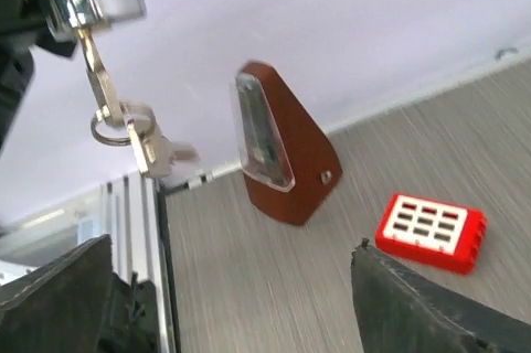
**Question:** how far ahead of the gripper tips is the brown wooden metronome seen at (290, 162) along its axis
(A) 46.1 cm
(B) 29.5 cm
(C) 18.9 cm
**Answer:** B

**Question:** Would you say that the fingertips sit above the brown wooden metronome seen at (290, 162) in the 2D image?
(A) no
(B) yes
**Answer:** A

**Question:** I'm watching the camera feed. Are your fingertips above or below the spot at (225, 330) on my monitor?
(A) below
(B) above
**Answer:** B

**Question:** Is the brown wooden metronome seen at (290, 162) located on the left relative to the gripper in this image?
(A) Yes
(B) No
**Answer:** B

